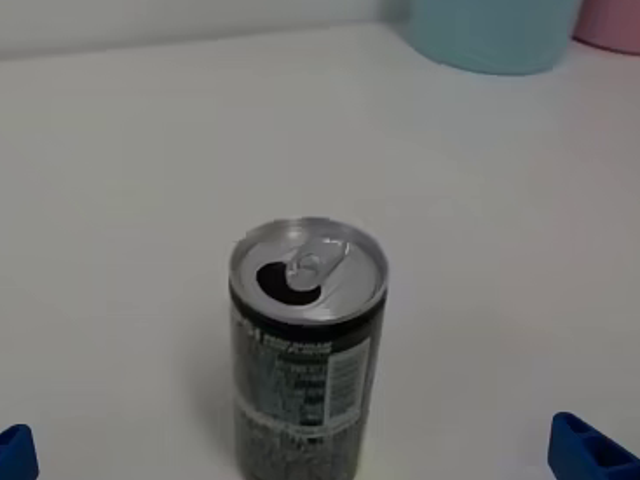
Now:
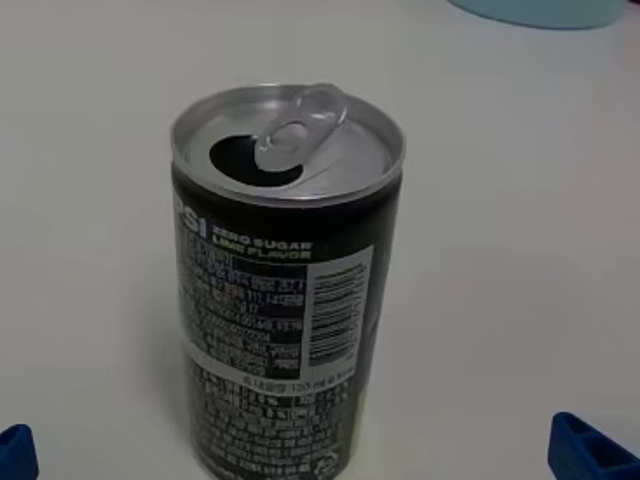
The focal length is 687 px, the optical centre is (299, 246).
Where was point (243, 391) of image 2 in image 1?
[283, 434]
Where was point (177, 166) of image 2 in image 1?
[234, 290]
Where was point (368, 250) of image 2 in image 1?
[367, 340]
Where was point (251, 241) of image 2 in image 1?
[291, 344]
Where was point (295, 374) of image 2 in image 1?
[320, 423]
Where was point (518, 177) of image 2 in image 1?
[477, 224]
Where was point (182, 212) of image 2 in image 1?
[240, 321]
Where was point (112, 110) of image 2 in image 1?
[132, 178]
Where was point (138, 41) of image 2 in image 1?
[144, 104]
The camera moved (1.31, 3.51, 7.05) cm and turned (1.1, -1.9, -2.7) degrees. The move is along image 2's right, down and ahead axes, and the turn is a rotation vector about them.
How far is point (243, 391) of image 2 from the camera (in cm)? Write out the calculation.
Match in image 1: (283, 434)
Lens distortion: small
Corrected for the turn = (283, 434) rotated by (-1.1, 1.9, 2.7) degrees = (297, 448)
Disparity in y = 448 - 391 = 57 px
Pixels from centre = 448 - 246 = 202 px
Depth = (focal length × move down - pixels from centre × move ahead) / disparity = (687 × 3.51 - 202 × 7.05) / 57 = (2411.37 - 1424.1) / 57 = 987.27 / 57 = 17.3 cm
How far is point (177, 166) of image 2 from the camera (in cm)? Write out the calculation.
Match in image 1: (234, 290)
Lens distortion: small
Corrected for the turn = (234, 290) rotated by (-1.1, 1.9, 2.7) degrees = (255, 301)
Disparity in y = 301 - 166 = 135 px
Pixels from centre = 301 - 246 = 55 px
Depth = (focal length × move down - pixels from centre × move ahead) / disparity = (687 × 3.51 - 55 × 7.05) / 135 = (2411.37 - 387.75) / 135 = 2023.62 / 135 = 15.0 cm
